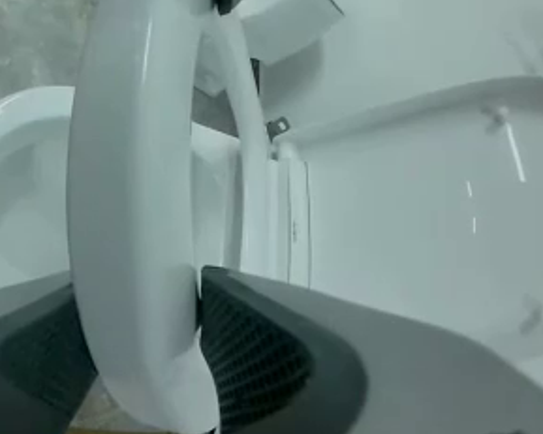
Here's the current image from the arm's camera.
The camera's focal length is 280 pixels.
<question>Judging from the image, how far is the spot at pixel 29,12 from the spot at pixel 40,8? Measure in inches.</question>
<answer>1.8</answer>
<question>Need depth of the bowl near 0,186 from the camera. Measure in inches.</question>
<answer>11.4</answer>
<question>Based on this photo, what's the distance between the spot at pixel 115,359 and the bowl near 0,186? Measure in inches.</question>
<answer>15.7</answer>
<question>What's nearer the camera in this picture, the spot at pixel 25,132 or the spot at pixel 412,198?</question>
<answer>spot at pixel 25,132</answer>
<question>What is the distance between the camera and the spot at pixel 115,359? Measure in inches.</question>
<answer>3.2</answer>
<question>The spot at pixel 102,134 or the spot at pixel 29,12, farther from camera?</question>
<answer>spot at pixel 29,12</answer>
